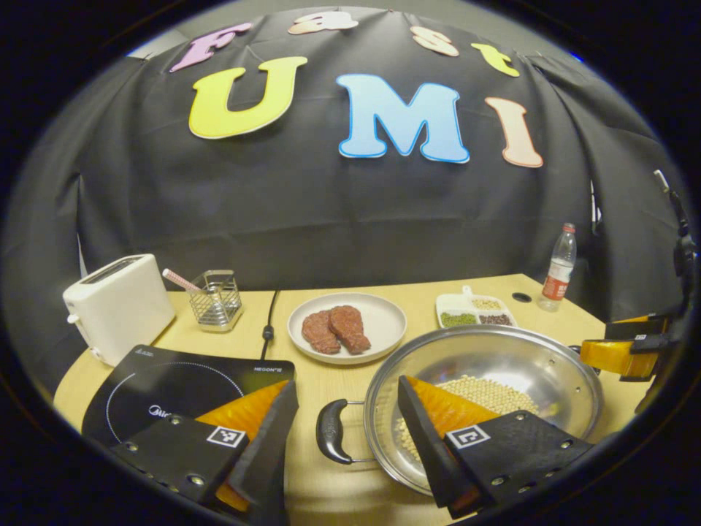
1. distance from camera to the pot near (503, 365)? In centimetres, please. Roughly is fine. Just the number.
23
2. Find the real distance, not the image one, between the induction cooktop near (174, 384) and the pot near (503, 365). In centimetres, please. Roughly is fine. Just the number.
43
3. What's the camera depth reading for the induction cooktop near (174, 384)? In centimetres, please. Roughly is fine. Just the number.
19
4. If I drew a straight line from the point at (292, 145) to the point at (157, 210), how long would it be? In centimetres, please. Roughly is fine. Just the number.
45
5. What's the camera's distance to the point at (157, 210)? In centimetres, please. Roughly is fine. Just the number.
49
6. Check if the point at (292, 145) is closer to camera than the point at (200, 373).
No
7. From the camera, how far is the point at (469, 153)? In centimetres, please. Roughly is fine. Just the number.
56
